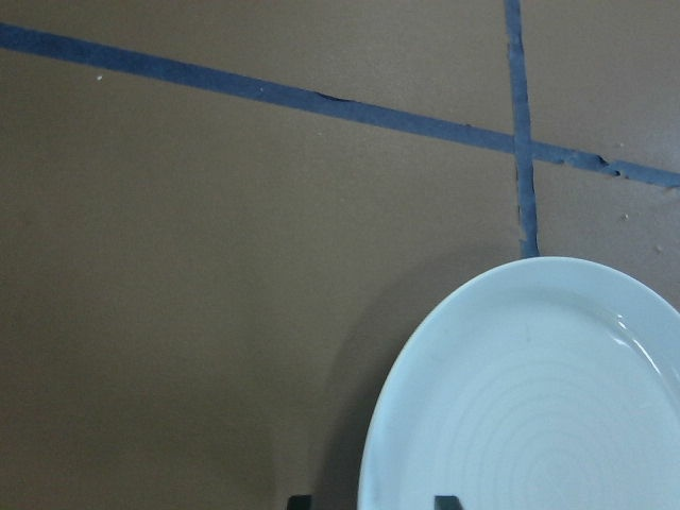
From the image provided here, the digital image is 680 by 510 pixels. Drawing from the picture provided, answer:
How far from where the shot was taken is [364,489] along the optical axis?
0.170 meters

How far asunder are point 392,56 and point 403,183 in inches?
2.51

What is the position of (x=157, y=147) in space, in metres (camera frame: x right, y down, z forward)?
(-0.069, -0.042, 0.186)

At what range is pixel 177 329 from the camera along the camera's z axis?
0.174 metres

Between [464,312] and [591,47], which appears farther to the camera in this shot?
[591,47]

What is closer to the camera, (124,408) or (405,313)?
(124,408)

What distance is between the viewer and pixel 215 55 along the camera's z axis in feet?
0.671

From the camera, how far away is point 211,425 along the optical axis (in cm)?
17.2

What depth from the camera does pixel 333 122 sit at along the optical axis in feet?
0.711

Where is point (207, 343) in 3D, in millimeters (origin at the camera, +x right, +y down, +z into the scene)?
(-48, 31, 177)

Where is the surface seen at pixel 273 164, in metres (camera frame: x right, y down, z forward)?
(-0.027, -0.038, 0.202)

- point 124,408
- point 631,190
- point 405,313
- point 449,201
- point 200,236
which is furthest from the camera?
point 631,190

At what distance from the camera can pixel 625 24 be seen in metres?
0.298

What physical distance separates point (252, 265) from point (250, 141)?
0.168 feet

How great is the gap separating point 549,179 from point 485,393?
0.116 meters

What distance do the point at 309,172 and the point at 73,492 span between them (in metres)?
0.140

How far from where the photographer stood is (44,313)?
0.162 m

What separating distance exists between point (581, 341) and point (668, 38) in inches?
8.57

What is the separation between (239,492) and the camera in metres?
0.170

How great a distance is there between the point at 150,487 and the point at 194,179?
10.9 cm

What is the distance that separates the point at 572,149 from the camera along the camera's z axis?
10.22 inches

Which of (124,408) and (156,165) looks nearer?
(124,408)

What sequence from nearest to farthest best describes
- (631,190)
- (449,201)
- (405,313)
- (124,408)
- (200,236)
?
(124,408)
(200,236)
(405,313)
(449,201)
(631,190)
